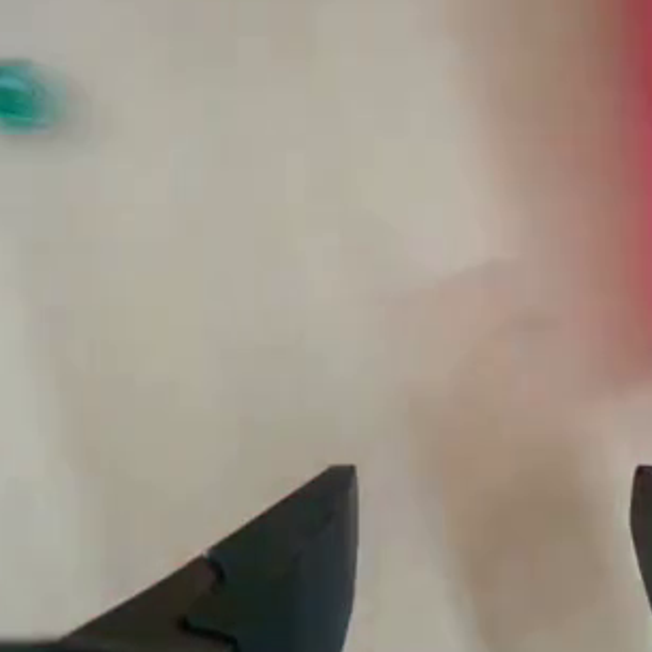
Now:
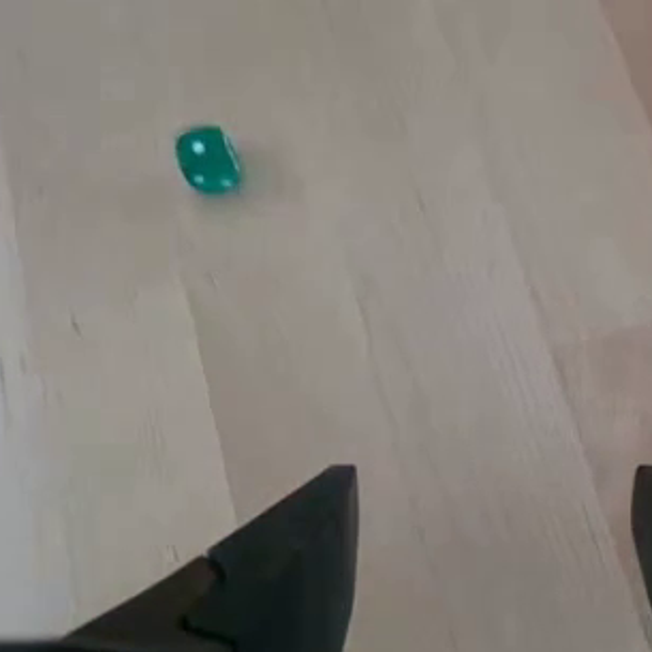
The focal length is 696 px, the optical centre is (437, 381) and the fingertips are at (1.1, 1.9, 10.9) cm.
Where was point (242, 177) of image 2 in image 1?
[45, 113]
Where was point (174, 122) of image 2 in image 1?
out of view
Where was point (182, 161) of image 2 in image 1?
out of view
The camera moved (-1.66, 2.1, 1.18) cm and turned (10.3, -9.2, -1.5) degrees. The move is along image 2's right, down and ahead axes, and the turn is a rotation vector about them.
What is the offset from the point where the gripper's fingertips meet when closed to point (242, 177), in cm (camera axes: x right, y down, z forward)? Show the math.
Match in image 1: (45, 113)
Lens distortion: small
With the camera's turn undone = (45, 113) rotated by (-10.3, 9.2, 1.5) degrees = (201, 255)
Disparity in y = 255 − 177 = 78 px
Pixels from centre = 255 − 381 = -126 px
Depth = (focal length × move down − pixels from centre × move ahead) / disparity = (696 × 2.1 − (-126) × 1.18) / 78 = (1461.6 − (-148.68)) / 78 = 1610.28 / 78 = 20.6 cm
Right of the camera = (x − centre x) × depth / focal length = (242 − 437) × 20.6 / 696 = -5.8 cm
Down from the camera = (y − centre y) × depth / focal length = (177 − 381) × 20.6 / 696 = -6.0 cm
From the fingertips = (right, down, depth) − fingertips = (-5.8, -6.0, 20.6) − (1.1, 1.9, 10.9) = (-6.9, -7.9, 9.7) cm
Would the fingertips close on that exact spot? no
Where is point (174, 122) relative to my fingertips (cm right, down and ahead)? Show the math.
Match in image 1: out of view, so can't triangulate
Depth ≈ 20.8 cm
Right of the camera = (x − centre x) × depth / focal length = (174 − 437) × 20.8 / 696 = -7.9 cm
Down from the camera = (y − centre y) × depth / focal length = (122 − 381) × 20.8 / 696 = -7.7 cm
From the fingertips = (right, down, depth) − fingertips = (-7.9, -7.7, 20.8) − (1.1, 1.9, 10.9) = (-9.0, -9.6, 9.9) cm
Would the fingertips close on that exact spot? no
